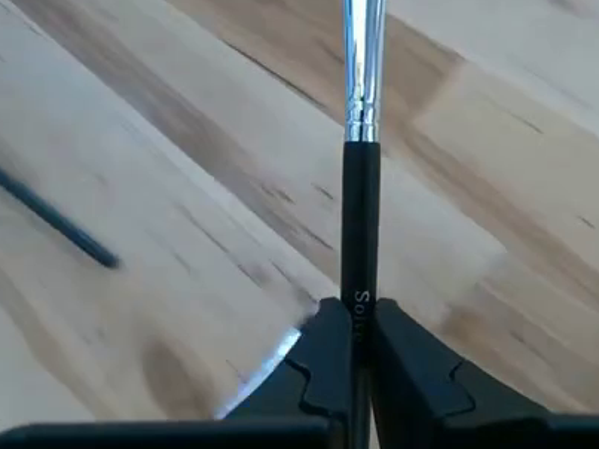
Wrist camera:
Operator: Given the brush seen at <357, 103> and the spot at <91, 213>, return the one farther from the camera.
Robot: the spot at <91, 213>
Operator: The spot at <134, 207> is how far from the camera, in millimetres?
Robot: 193 mm
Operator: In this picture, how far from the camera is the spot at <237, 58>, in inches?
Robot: 7.6 in
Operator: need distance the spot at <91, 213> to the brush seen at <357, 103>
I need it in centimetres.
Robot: 14.2 cm
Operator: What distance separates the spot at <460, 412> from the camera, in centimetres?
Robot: 5.9 cm
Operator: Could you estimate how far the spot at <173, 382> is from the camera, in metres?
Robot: 0.173 m
